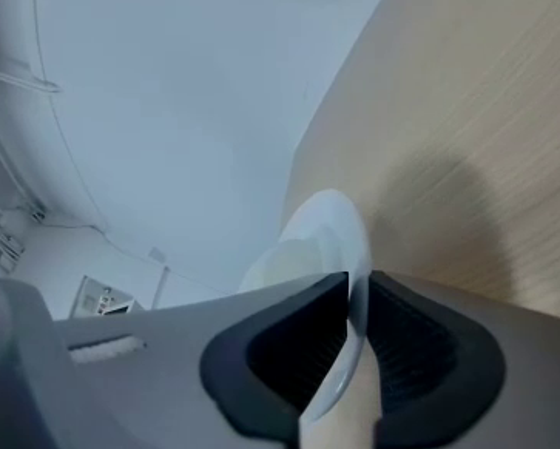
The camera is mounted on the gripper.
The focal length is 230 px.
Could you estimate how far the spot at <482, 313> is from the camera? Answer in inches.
Close to 2.2 inches.

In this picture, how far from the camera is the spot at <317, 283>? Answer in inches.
Somewhere near 4.1 inches.

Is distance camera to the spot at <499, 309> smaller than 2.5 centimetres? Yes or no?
No.

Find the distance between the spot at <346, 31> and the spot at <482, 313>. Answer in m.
Around 0.669 metres, point to point.

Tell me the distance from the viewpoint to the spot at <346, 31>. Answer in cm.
Looks like 45.7 centimetres.

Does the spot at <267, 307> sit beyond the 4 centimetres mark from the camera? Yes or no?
Yes.

